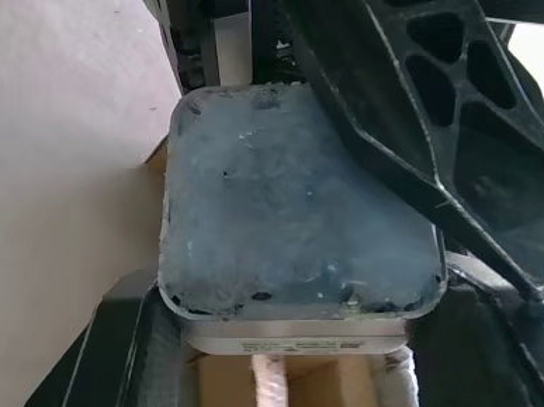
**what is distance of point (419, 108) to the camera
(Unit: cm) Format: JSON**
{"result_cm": 7.1}

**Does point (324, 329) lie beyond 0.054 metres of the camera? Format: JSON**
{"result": true}

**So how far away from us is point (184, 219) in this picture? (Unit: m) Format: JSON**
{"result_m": 0.086}

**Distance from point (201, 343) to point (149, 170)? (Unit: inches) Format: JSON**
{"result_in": 6.8}

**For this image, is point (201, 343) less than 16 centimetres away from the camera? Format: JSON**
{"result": true}

